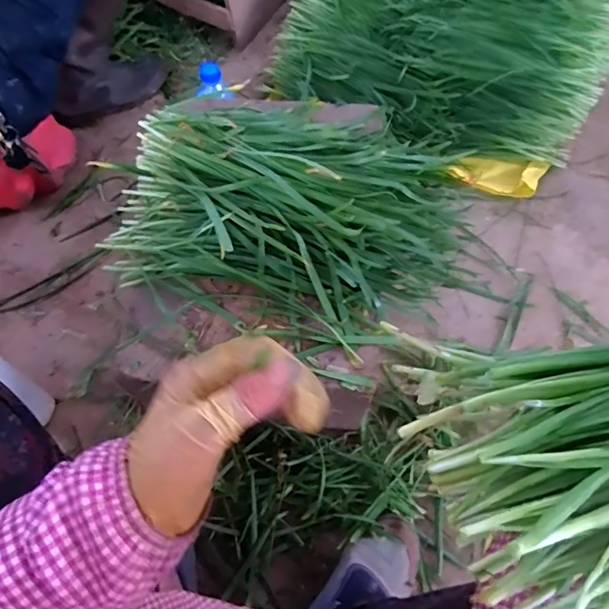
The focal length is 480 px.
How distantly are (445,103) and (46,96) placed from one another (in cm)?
67.3

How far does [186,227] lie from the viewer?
21.59 inches

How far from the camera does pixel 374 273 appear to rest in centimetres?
54.5

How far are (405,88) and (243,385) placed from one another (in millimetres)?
789

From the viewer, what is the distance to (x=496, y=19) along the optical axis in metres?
0.874

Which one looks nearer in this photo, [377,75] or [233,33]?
[377,75]

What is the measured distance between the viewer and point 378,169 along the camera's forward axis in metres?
0.563

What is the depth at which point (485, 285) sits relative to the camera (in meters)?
0.797

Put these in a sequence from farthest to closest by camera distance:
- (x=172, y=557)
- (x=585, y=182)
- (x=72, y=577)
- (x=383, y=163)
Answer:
(x=585, y=182) → (x=383, y=163) → (x=172, y=557) → (x=72, y=577)

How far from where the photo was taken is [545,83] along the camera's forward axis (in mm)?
824

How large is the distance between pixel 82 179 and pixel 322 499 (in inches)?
29.28

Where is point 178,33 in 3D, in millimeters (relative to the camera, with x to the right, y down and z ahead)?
(-279, -598, 1053)

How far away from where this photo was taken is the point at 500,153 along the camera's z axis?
881 millimetres

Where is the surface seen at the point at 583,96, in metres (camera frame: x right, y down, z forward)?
(0.482, -0.359, 0.825)

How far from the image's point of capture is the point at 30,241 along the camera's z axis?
0.858m

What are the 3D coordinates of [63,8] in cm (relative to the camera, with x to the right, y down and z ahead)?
(-33.9, -41.7, 67.2)

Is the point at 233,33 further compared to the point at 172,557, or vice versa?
the point at 233,33

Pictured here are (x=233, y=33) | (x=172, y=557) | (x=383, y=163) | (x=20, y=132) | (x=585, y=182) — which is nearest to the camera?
(x=172, y=557)

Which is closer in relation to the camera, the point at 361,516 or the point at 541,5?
the point at 361,516

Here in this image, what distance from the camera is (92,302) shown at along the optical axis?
82.0 cm

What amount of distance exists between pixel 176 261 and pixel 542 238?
0.629 meters

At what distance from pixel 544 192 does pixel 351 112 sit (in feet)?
1.350

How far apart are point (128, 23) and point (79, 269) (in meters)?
0.598
